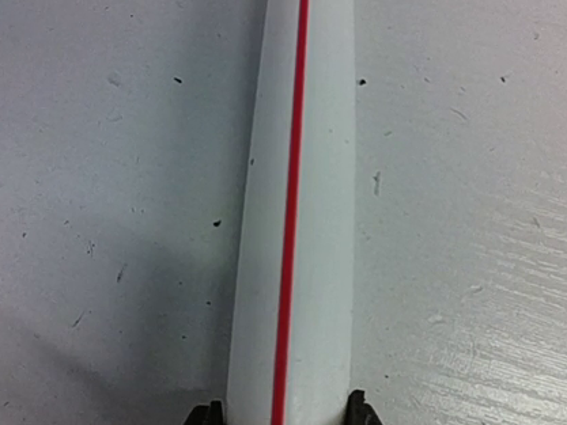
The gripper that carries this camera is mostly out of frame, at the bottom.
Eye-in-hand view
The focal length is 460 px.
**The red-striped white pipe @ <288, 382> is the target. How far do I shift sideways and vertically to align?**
right: 0.001 m / up: 0.009 m

